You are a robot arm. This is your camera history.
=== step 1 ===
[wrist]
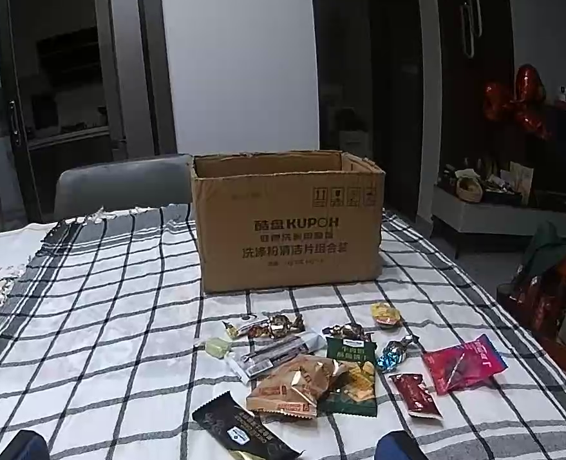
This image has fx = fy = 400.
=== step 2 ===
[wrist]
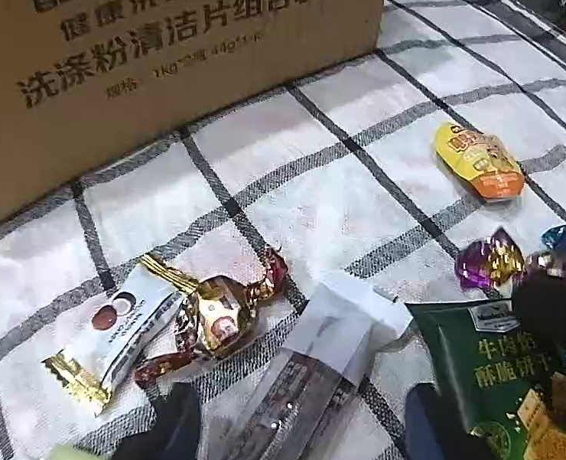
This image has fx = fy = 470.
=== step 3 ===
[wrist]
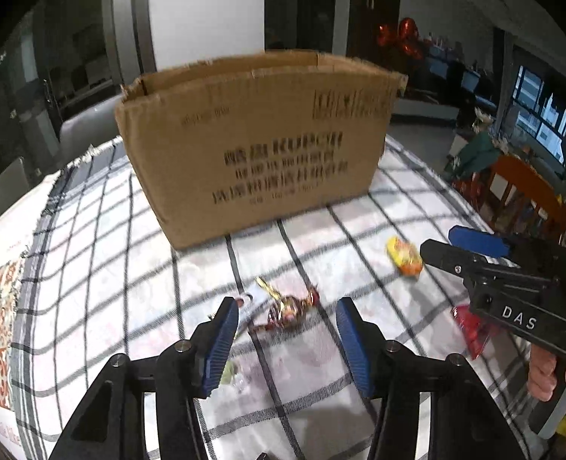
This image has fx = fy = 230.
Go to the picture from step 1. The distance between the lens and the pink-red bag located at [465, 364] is 33.7 centimetres.
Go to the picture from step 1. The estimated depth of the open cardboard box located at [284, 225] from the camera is 47.6 centimetres.
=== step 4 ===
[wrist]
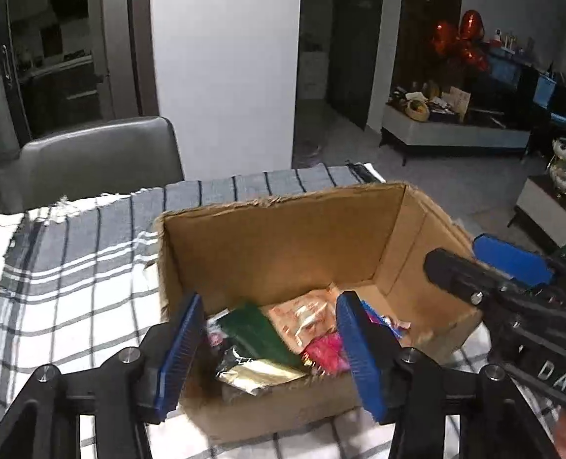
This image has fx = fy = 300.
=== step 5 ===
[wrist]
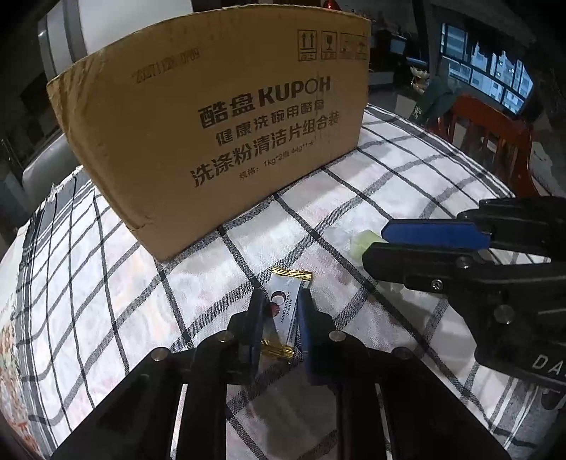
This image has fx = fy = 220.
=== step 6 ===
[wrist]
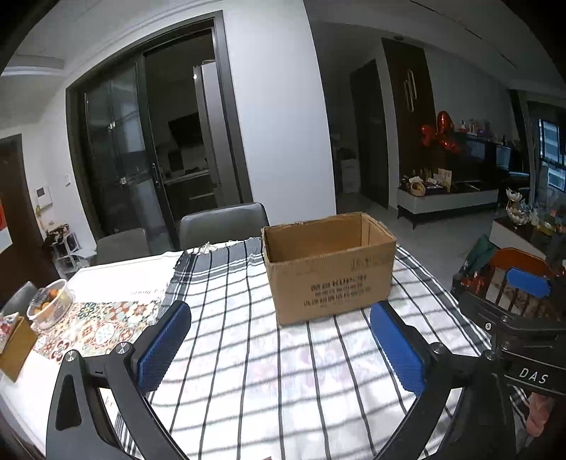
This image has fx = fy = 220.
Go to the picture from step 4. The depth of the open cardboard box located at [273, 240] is 26.9 centimetres.
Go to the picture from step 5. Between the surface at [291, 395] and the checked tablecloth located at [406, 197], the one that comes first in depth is the surface at [291, 395].
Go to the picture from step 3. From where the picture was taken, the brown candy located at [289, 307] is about 16.3 centimetres away.
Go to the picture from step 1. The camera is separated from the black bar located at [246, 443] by 26.1 centimetres.
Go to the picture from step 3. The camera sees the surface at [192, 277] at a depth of 19.8 centimetres.
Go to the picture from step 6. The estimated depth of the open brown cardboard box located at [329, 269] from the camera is 35.0 centimetres.
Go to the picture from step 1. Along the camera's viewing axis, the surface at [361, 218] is 49.2 centimetres out.
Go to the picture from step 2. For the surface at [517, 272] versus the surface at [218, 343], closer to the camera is the surface at [517, 272].
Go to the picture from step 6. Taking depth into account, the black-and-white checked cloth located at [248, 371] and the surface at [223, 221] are 61.8 centimetres apart.
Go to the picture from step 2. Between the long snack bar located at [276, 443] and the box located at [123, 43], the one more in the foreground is the long snack bar.
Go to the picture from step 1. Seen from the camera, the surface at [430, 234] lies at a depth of 275.7 centimetres.
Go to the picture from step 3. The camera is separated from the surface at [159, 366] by 6.1 centimetres.
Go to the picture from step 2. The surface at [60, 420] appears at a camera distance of 13.5 centimetres.
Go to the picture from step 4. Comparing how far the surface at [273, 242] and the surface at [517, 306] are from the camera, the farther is the surface at [273, 242].
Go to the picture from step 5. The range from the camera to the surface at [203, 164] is 11.9 centimetres.
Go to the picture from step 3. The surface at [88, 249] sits 21.7 centimetres from the camera.
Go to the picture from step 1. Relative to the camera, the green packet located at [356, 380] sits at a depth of 32.7 centimetres.
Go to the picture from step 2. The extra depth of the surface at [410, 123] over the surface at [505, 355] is 8.5 centimetres.
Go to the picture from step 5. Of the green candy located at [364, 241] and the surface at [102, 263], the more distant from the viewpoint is the surface at [102, 263].
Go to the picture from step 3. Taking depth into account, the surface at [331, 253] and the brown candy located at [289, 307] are 7.5 centimetres apart.
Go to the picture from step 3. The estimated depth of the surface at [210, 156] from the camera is 15.5 centimetres.
